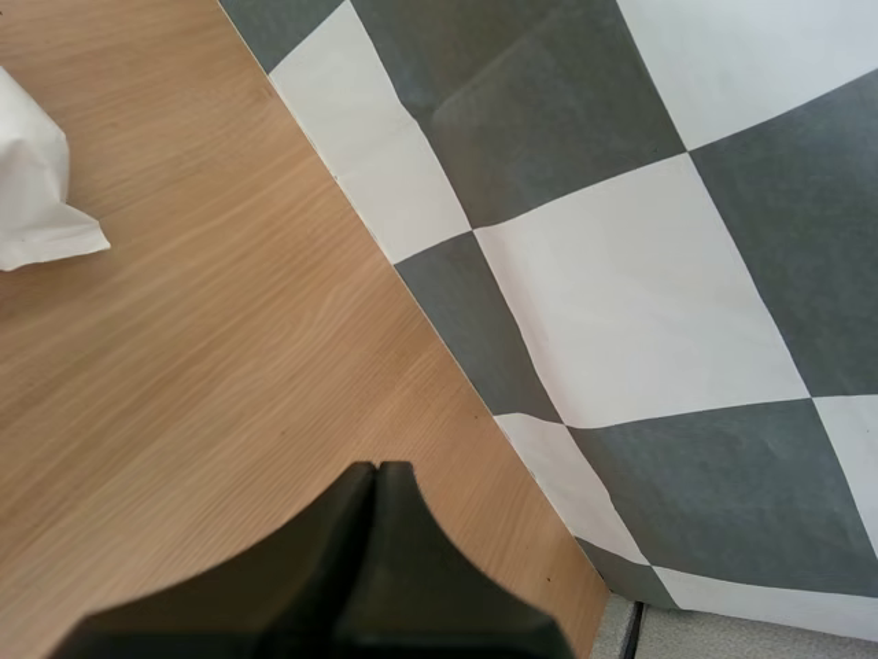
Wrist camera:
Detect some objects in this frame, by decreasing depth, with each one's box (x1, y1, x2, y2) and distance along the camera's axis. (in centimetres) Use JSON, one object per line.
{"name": "checkered paper sheet", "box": [222, 0, 878, 640], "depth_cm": 26.4}
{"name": "crumpled white paper", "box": [0, 67, 110, 270], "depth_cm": 21.8}

